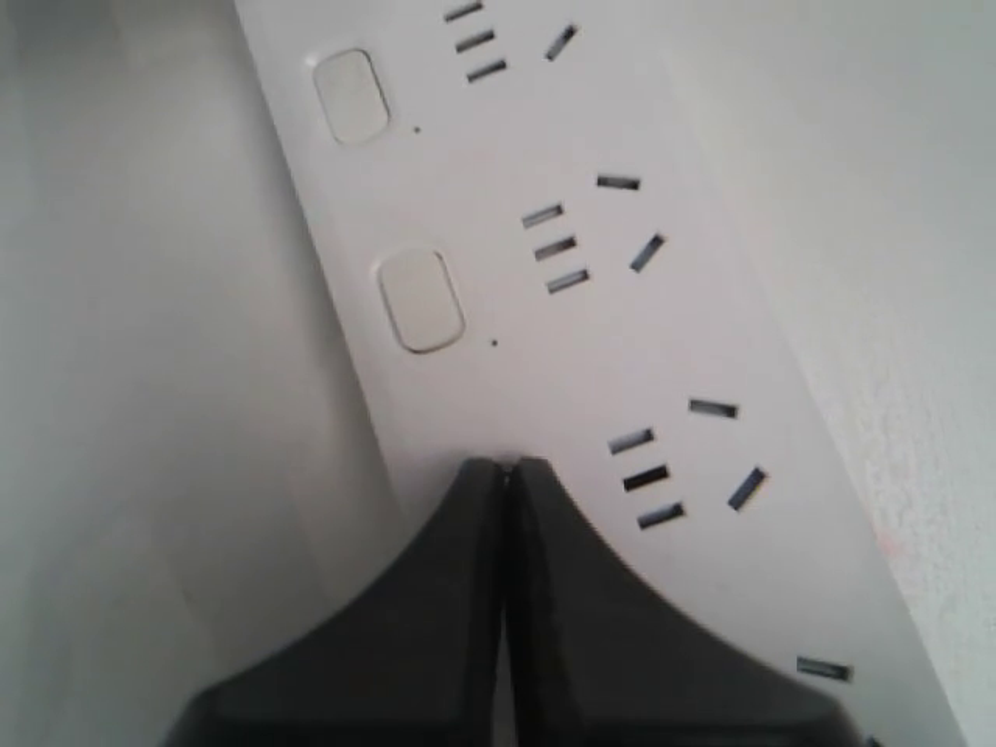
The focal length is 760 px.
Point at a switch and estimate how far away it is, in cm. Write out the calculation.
Pixel: (422, 299)
Edges: (402, 252), (438, 349)
Size in pixels = √((438 − 402)² + (349 − 252)²) = 103 px
Physical size ≈ 1.9 cm
Depth = focal length × physical size ÷ size in pixels = 760 × 1.9 ÷ 103 = 14.0 cm
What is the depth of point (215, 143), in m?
0.167
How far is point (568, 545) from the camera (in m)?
0.088
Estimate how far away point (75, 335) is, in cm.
16.5
